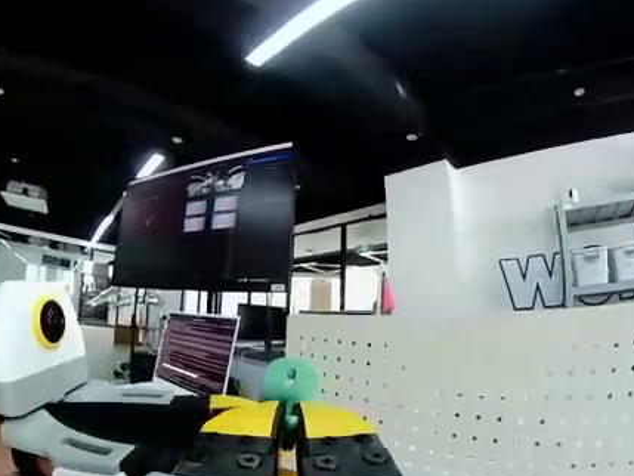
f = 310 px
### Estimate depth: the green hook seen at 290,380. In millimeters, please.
127 mm

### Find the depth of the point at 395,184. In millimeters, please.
3117 mm

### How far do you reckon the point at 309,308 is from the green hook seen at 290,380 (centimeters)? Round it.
446 cm

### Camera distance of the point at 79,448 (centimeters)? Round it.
7 cm

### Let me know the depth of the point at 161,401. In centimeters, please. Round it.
14 cm

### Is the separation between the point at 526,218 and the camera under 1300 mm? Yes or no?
no

